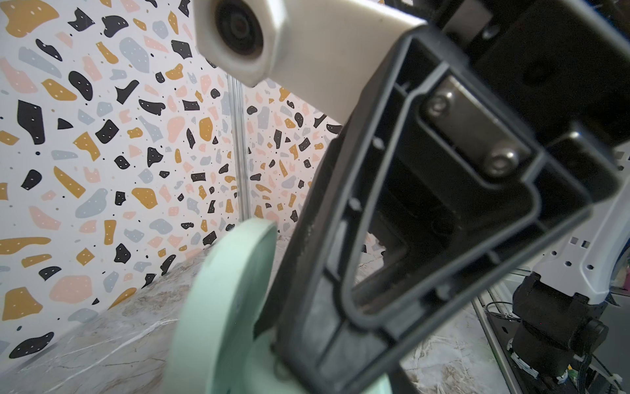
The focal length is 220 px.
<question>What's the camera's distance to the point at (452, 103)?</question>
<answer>6.1 cm.</answer>
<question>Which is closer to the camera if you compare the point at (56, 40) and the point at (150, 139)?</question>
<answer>The point at (56, 40).</answer>
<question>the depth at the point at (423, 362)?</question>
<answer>36.6 cm.</answer>
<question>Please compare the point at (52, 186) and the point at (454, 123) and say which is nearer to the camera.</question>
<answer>The point at (454, 123).</answer>
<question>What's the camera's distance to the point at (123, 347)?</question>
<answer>37.7 cm.</answer>
